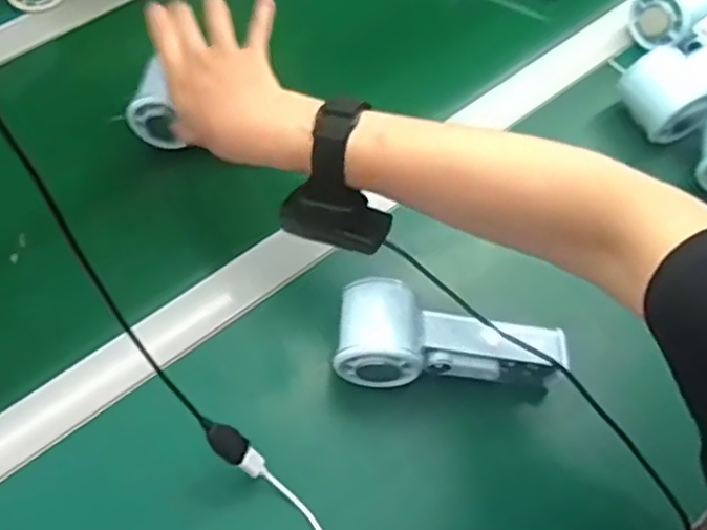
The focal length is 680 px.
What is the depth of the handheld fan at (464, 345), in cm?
45.9
